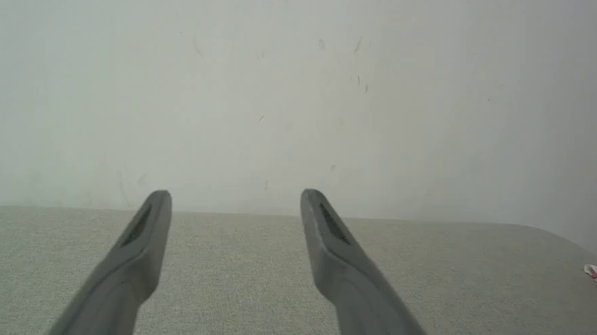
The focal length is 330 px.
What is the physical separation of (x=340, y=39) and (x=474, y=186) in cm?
45.1

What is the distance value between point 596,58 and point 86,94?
3.154 ft

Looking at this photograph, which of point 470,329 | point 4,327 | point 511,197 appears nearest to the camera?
point 4,327

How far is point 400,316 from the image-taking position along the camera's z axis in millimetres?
66

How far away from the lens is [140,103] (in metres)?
0.503

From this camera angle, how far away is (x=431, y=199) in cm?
75.5

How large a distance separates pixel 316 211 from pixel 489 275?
42.9cm

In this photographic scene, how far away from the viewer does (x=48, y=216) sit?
1.279 ft

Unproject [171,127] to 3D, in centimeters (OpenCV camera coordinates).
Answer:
(-21.2, -6.7, 53.4)

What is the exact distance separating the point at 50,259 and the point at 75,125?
0.261 m

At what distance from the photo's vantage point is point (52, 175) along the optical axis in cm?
50.9

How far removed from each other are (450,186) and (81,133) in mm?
722

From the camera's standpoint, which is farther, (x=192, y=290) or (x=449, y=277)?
(x=449, y=277)

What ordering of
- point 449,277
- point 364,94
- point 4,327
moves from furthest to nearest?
1. point 364,94
2. point 449,277
3. point 4,327

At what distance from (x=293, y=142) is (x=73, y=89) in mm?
372

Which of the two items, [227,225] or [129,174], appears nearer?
[227,225]

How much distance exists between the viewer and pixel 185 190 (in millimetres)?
588

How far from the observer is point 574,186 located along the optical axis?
0.860 m

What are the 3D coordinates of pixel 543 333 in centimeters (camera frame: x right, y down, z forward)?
(23.7, 16.1, 35.8)

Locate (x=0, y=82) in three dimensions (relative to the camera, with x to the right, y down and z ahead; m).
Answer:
(-0.447, -0.127, 0.429)

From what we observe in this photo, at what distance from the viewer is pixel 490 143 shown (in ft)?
2.415

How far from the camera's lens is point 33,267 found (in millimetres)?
297

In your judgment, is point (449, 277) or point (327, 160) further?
point (327, 160)
